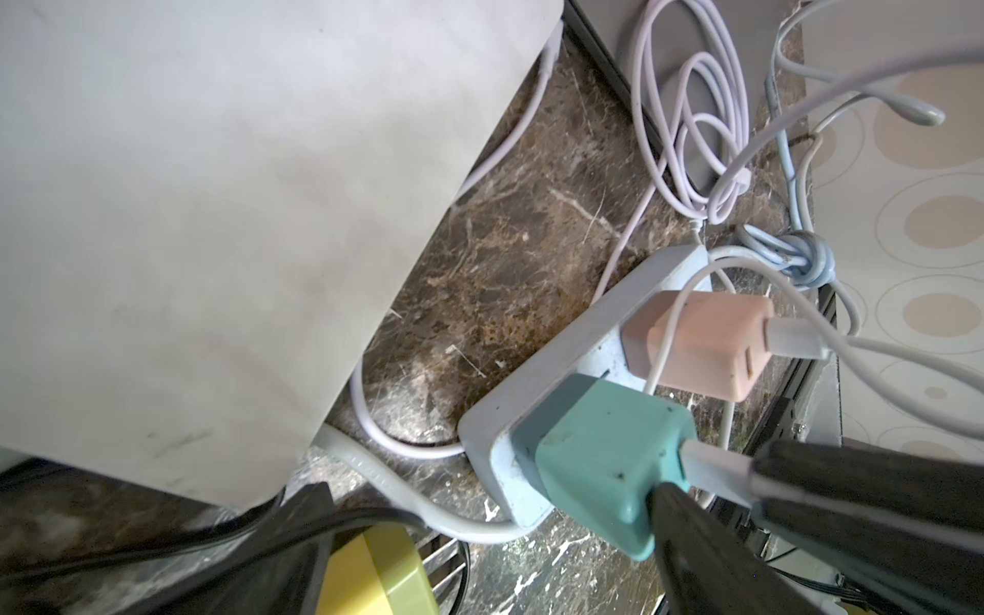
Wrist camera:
gripper lateral delta to the teal laptop charger located at 606,463 (cm; use signs: + is right) = +3.4
the pink charger located at 697,346 left-right relation to gripper = right
lateral correction for the pale blue power strip (cm; use signs: + is right) = +1.8
end effector to the pale blue power strip axial (cm) = 4.3
